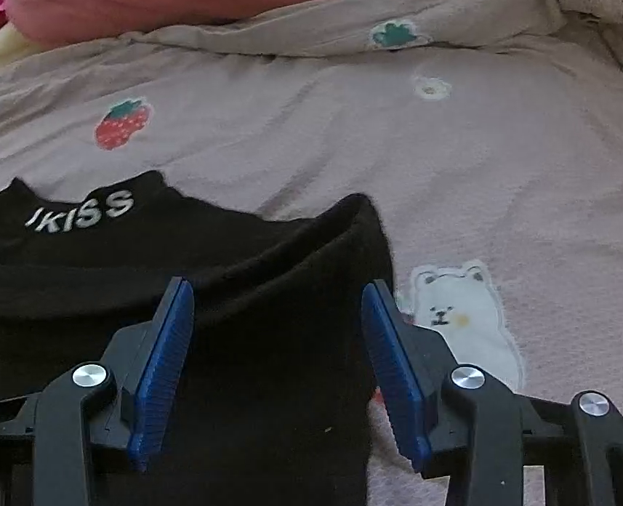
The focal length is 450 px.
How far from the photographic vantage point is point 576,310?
0.665 feet

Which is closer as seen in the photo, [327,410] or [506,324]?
[327,410]

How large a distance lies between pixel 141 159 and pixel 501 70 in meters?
0.317

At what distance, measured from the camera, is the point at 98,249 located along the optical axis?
266 millimetres

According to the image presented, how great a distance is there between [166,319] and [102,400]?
1.27 inches

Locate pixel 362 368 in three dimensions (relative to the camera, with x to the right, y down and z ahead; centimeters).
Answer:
(2.2, 5.1, 18.9)

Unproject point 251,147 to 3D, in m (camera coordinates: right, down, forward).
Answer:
(-0.045, -0.077, 0.322)

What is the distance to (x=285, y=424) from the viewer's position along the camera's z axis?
181mm

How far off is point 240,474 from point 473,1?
386 millimetres

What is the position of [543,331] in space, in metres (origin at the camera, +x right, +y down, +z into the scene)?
(0.116, 0.043, 0.201)

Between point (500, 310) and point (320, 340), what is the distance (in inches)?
3.72

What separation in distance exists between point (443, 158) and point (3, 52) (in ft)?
2.370

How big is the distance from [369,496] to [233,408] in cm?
7.0

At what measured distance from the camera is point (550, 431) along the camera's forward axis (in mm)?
74

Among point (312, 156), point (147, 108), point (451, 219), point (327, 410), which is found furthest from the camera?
point (147, 108)

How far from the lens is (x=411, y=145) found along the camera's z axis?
300mm

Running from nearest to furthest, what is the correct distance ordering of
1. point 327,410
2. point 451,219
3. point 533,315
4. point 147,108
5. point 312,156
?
point 327,410, point 533,315, point 451,219, point 312,156, point 147,108

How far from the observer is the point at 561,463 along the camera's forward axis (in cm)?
7.0

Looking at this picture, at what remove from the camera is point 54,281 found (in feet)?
0.705

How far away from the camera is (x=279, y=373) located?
19.3cm

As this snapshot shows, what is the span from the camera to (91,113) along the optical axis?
392 mm

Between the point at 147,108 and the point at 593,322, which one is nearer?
the point at 593,322
